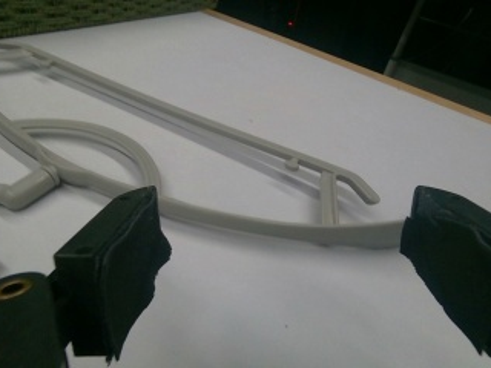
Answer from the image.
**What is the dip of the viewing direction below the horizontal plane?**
39°

